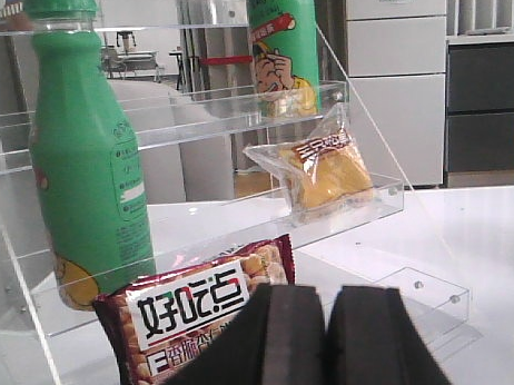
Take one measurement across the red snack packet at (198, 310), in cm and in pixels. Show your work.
Real span ≈ 13.5 cm
Endpoints: (114, 349), (293, 267)
Apparent span = √((293 − 114)² + (349 − 267)²) = 197 px
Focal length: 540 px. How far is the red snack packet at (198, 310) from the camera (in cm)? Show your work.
Distance from the camera = focal length × real span ÷ apparent span = 540 × 13.5 ÷ 197 = 37.0 cm
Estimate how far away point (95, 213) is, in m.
0.353
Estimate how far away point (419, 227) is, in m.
0.776
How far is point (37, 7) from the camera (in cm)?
32.4
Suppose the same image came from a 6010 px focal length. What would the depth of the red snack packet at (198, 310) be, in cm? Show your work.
Distance from the camera = focal length × real span ÷ apparent span = 6010 × 13.5 ÷ 197 = 411.9 cm
